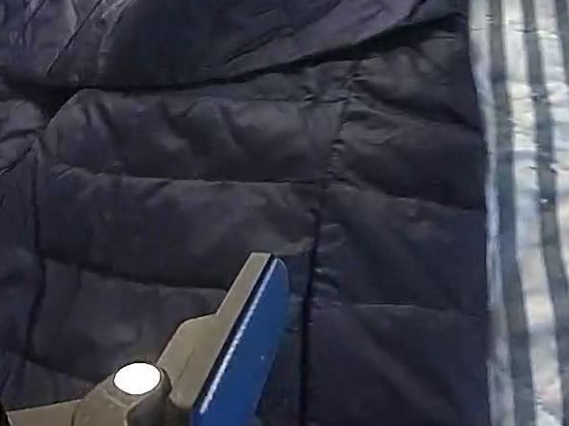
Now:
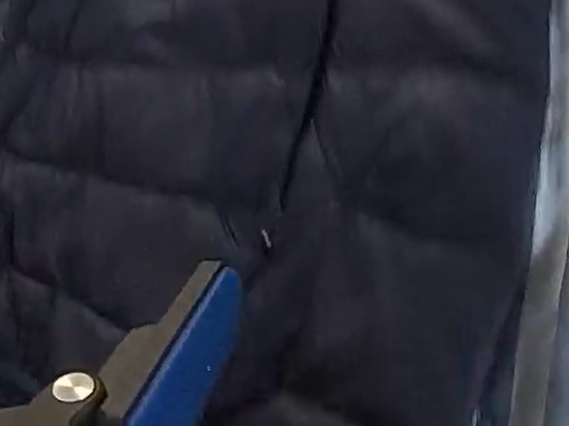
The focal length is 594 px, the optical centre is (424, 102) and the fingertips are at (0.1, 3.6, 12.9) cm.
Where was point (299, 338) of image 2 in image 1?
out of view
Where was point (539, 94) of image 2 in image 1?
out of view
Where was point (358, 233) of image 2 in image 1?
out of view
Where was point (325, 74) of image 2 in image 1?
[308, 423]
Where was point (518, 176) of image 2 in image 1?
out of view
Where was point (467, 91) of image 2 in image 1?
out of view
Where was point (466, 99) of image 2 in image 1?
out of view
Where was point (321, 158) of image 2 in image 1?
out of view
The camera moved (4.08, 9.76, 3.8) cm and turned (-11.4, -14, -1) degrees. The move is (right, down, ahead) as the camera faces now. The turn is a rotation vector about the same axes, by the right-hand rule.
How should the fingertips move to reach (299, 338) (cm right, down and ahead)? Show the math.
In image 1: out of view, so can't triangulate
Estimated depth ≈ 16.9 cm
Right of the camera ≈ -3.8 cm
Down from the camera ≈ 7.3 cm
Offset = (right, down, depth) - fingertips = (-3.8, 7.3, 16.9) - (0.1, 3.6, 12.9) = (-3.9, 3.7, 4.0) cm
Between the fingers? no
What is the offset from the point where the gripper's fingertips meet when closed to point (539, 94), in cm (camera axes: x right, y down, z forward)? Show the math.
In image 1: out of view, so can't triangulate
Estimated depth ≈ 19.1 cm
Right of the camera = (x - centre x) * depth / focal length = (539 - 424) * 19.1 / 594 = 3.7 cm
Down from the camera = (y - centre y) * depth / focal length = (94 - 102) * 19.1 / 594 = -0.3 cm
Offset = (right, down, depth) - fingertips = (3.7, -0.3, 19.1) - (0.1, 3.6, 12.9) = (3.6, -3.9, 6.2) cm
Between the fingers? no
